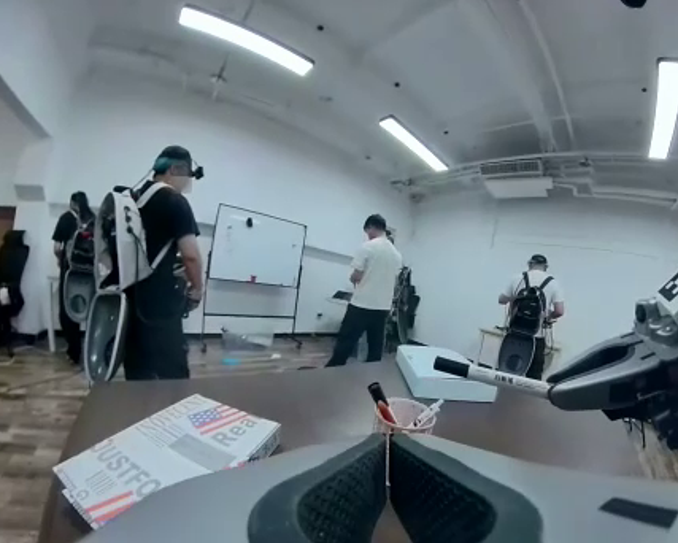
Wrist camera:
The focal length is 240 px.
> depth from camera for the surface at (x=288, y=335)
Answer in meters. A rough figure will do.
The surface at (x=288, y=335) sits about 3.51 meters away.
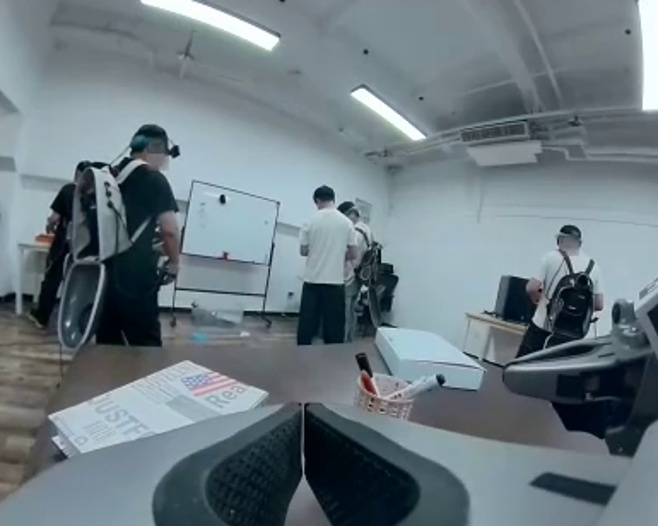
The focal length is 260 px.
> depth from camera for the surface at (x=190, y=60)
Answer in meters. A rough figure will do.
The surface at (x=190, y=60) sits about 2.13 meters away.
